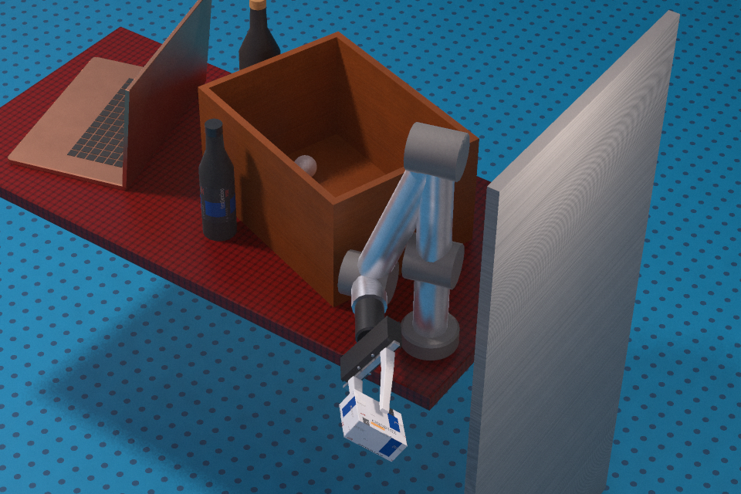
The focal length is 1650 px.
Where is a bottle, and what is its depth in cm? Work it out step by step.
Position in the image: (217, 186)
Edges: (199, 180), (234, 178)
Size in pixels = √((234 − 199)² + (180 − 178)²) = 35 px
Actual size ≈ 5.9 cm
Depth = focal length × actual size ÷ size in pixels = 1650 × 5.9 ÷ 35 = 278.1 cm
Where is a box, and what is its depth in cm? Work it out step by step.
Position in the image: (372, 425)
Edges: (340, 408), (406, 443)
Size in pixels = √((406 − 340)² + (443 − 408)²) = 75 px
Actual size ≈ 11.0 cm
Depth = focal length × actual size ÷ size in pixels = 1650 × 11.0 ÷ 75 = 242.0 cm
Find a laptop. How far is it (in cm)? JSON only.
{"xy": [98, 105], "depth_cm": 316.7}
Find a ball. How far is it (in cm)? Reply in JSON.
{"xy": [306, 164], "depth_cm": 298.8}
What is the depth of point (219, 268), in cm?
283.0
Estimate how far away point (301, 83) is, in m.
2.991
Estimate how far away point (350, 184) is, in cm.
300.5
